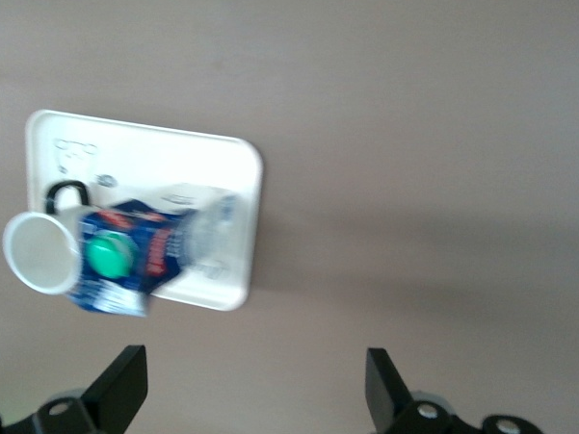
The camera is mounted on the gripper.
I need the actual distance from pixel 525,37 to the milk at 143,254, not the on-screen one. Give it in centimetres.
41.0 centimeters

the depth at the milk at 143,254? Give it in centimetres.
28.2 centimeters

Looking at this photo, what's the depth of pixel 278,138? Give it in centimetres.
42.9 centimeters

Estimate the camera's range to pixel 527,402. Give it in centimetres.
44.8 centimeters

Any idea how far pixel 278,138 is from pixel 212,114? Give it in centimetres.
8.3 centimeters

is the camera less than 26 centimeters away from pixel 511,245
no

Where along the depth axis is pixel 317,73, counting from the camera? Give it in centimetres.
40.7 centimeters

